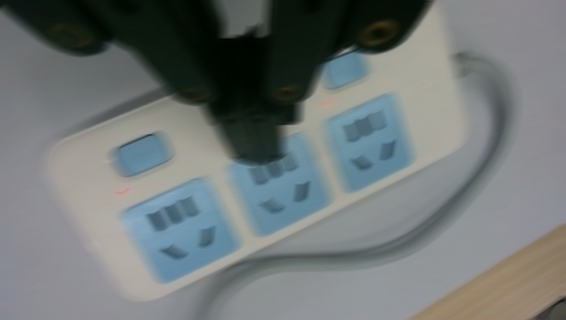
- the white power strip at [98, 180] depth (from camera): 0.102 metres
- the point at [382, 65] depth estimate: 0.118 metres
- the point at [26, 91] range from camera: 0.117 metres
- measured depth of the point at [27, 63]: 0.116 metres
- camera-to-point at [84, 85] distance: 0.122 metres
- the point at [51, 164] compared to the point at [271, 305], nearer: the point at [51, 164]
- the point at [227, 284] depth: 0.144 metres
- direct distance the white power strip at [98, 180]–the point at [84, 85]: 0.047 metres
